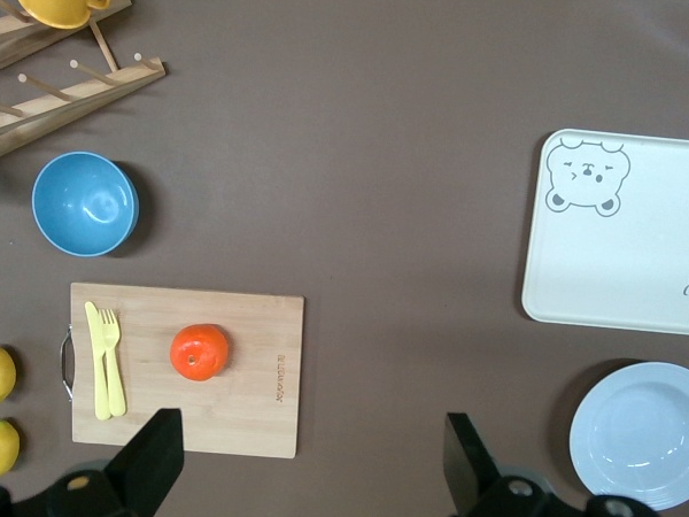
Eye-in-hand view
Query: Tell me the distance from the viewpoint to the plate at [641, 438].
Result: 63.9 centimeters or so.
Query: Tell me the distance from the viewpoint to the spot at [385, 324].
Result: 63.6 centimeters.
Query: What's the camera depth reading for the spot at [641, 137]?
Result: About 60.9 centimeters from the camera.
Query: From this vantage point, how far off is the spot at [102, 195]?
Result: Around 60.7 centimeters.
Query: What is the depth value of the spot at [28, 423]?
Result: Roughly 65.3 centimeters.
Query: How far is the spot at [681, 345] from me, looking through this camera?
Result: Around 63.6 centimeters.
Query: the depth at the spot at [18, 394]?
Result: Around 64.9 centimeters.
